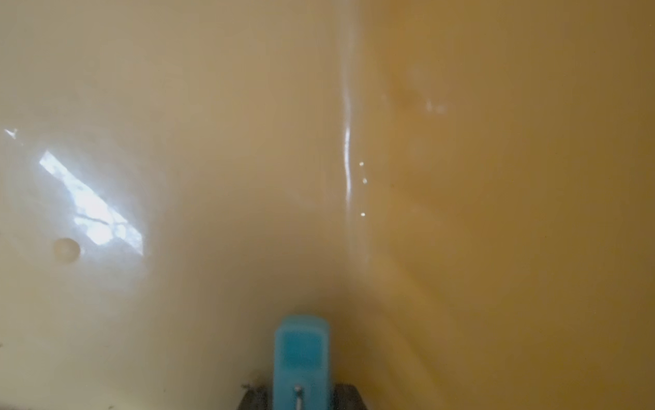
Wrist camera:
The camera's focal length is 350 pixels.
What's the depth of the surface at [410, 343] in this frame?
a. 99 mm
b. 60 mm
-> a
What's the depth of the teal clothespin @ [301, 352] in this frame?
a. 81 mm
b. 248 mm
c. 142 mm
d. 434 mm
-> a
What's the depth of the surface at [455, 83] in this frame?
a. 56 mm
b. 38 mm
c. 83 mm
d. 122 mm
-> c
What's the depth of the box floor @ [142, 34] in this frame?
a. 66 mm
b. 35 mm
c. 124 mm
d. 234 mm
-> a
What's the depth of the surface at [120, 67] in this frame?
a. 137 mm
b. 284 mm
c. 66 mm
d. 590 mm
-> c
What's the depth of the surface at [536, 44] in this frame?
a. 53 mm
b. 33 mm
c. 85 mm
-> c
